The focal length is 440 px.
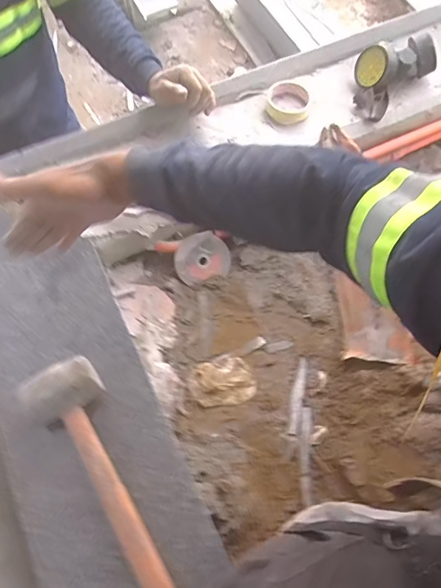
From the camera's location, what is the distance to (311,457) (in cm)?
72.0

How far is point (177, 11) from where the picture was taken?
8.311 feet

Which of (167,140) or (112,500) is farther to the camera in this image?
(167,140)

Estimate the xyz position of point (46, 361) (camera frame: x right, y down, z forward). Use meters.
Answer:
(-0.248, 0.097, 0.621)

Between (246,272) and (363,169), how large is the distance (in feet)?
1.645

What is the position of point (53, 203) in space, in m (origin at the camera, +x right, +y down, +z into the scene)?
(-0.165, -0.089, 0.440)

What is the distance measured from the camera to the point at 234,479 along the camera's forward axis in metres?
0.683

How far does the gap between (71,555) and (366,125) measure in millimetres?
852

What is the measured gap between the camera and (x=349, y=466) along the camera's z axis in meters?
0.681

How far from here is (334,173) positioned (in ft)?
1.166

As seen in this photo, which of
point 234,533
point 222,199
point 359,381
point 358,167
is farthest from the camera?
point 359,381

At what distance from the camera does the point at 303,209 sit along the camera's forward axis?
375mm

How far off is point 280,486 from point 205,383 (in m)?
0.208

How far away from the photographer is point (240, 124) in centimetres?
85.3

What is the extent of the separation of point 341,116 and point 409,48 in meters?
0.172

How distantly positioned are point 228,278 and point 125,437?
37.3 cm

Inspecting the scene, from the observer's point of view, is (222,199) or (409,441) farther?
(409,441)

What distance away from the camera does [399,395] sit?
695 mm

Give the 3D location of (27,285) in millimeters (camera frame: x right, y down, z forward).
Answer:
(-296, -12, 671)

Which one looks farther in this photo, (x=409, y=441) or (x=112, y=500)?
(x=409, y=441)

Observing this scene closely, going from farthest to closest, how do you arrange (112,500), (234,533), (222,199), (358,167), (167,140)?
(167,140) → (234,533) → (112,500) → (222,199) → (358,167)

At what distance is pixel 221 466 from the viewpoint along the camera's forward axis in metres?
0.690

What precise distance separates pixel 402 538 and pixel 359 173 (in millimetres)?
308
